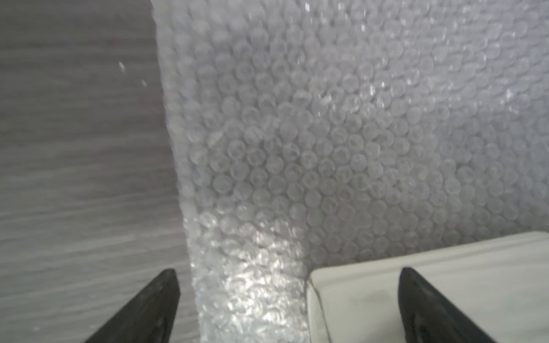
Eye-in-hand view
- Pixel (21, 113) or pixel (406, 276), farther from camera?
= pixel (21, 113)
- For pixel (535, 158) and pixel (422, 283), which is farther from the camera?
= pixel (535, 158)
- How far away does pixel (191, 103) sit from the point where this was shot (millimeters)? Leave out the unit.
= 120
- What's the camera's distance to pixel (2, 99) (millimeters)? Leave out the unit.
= 114
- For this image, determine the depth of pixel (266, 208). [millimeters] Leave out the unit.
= 131
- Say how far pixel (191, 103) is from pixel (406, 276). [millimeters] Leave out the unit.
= 113
